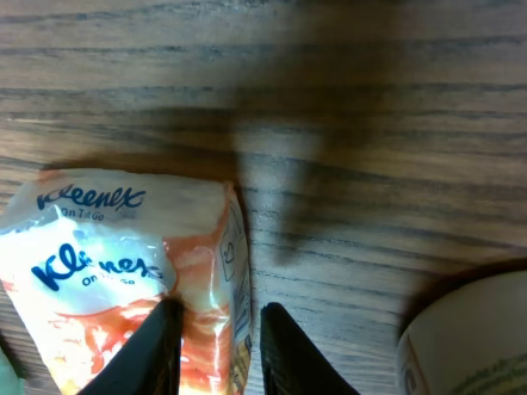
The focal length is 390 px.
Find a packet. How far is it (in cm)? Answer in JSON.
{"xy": [107, 240], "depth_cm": 8.4}
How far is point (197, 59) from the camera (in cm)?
7.8
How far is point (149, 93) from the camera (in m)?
0.084
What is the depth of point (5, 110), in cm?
9.3
